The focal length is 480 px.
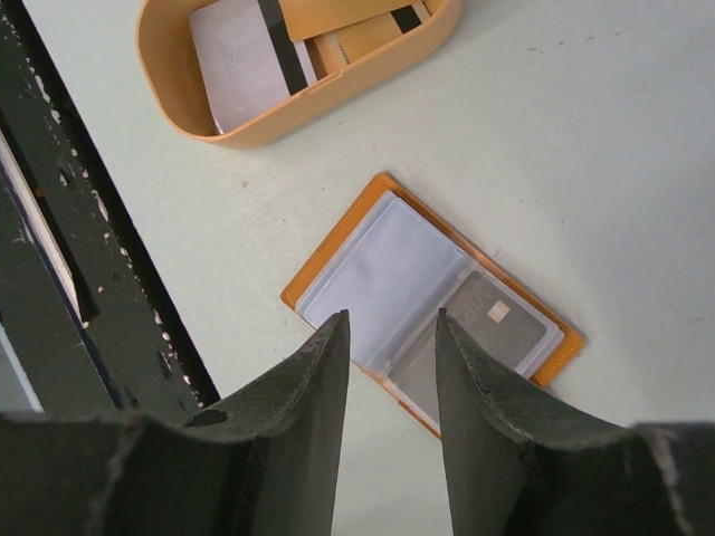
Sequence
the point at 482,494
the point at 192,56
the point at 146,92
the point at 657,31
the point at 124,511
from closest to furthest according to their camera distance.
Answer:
the point at 124,511 → the point at 482,494 → the point at 657,31 → the point at 192,56 → the point at 146,92

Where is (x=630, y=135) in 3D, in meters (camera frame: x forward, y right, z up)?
(0.258, 0.153, 0.074)

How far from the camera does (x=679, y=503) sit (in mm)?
28

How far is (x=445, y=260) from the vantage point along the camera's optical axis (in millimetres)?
277

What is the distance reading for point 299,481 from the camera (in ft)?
0.230

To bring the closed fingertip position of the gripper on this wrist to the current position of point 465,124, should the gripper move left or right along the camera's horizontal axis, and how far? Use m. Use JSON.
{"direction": "right", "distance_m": 0.054}

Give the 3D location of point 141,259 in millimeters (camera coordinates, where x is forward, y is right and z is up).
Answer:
(350, -151, 6)

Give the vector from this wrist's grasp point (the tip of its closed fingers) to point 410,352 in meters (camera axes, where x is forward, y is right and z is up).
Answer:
(0.137, 0.021, -0.033)

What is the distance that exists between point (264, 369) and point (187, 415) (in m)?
0.068

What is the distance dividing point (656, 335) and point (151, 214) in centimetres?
33.1

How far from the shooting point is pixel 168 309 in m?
0.346

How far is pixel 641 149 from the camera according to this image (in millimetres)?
256

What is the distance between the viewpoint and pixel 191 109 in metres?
0.312

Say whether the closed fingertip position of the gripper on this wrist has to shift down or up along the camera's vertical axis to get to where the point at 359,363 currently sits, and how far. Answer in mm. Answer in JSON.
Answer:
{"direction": "down", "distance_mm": 42}

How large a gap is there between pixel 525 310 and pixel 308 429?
0.216 m

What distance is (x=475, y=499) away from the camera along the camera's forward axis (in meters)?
0.074

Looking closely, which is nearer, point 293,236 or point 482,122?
point 482,122

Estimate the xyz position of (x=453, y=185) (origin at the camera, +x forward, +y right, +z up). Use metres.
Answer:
(0.287, 0.058, 0.049)

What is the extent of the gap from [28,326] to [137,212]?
122 millimetres

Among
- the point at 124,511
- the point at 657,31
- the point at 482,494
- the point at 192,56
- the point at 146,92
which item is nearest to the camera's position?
the point at 124,511

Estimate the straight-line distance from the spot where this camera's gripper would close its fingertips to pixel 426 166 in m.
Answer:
0.165

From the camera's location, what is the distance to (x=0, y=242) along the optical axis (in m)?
0.374

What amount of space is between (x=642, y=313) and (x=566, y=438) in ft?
0.795

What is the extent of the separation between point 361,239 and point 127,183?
6.91 inches

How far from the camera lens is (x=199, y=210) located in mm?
334

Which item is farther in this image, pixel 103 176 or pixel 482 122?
pixel 103 176

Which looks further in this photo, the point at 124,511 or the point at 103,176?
the point at 103,176
